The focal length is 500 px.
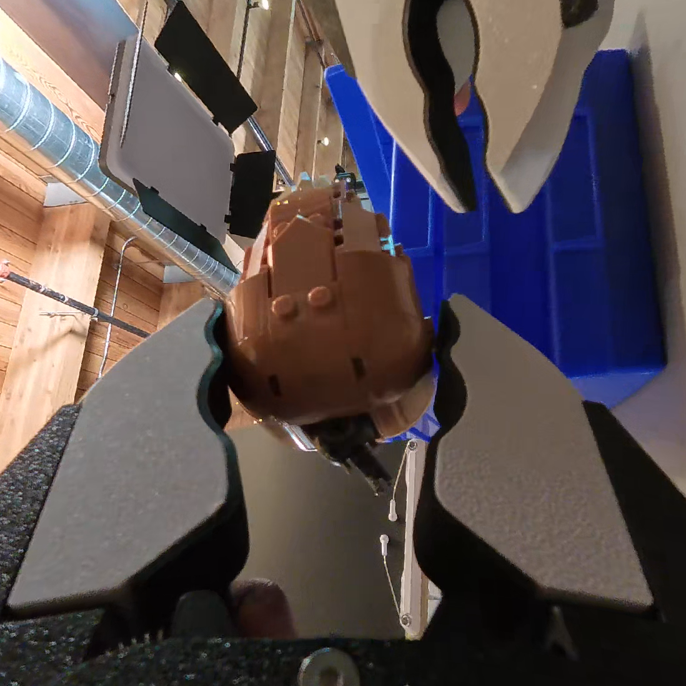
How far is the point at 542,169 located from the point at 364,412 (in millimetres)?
92

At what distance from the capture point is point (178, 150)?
0.759 metres

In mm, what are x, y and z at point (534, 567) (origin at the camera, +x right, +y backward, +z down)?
(24, -65, 28)

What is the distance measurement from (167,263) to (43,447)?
4424 millimetres

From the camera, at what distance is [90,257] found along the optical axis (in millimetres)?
2895

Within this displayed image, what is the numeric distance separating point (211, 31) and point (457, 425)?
5880 millimetres

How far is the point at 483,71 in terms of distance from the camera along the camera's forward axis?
13.2cm

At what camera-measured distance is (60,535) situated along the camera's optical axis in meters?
0.068

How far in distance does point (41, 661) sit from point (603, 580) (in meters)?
0.066

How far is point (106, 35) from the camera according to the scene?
2257 millimetres

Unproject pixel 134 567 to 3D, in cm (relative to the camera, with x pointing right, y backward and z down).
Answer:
(-2.7, -6.4, 2.8)

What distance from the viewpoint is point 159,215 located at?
2.187ft

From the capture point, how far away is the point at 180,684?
0.050m

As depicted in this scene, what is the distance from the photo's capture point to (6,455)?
8.602 feet

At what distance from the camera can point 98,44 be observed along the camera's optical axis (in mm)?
2312

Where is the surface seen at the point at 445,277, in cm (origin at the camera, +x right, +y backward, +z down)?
(5.0, -25.1, -3.3)
